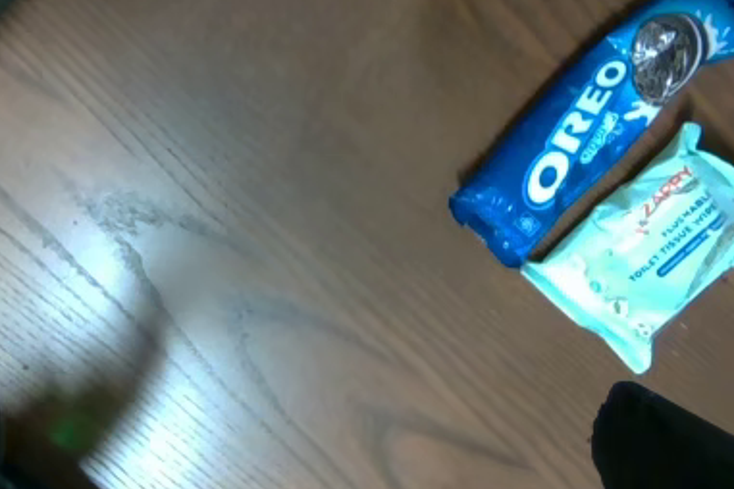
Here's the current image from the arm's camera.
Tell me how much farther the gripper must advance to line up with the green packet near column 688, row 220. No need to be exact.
0.21 m
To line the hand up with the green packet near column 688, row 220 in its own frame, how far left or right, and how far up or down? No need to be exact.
0.21 m right; 0.08 m down
